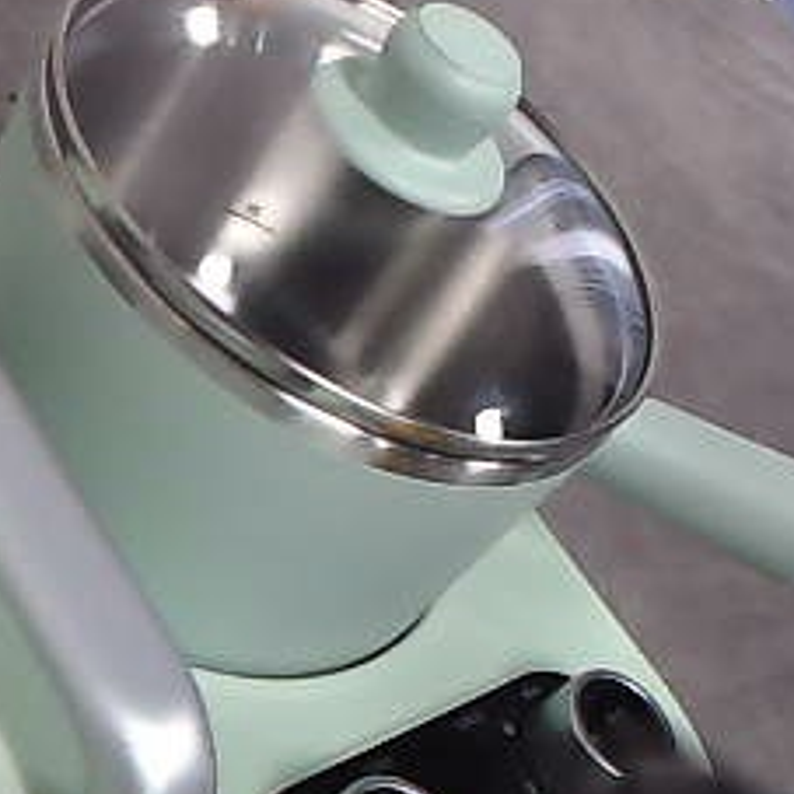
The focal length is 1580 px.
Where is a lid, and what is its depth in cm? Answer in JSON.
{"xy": [316, 176], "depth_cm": 33.9}
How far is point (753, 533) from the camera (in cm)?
41.2
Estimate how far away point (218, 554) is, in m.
0.339
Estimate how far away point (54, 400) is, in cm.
33.6
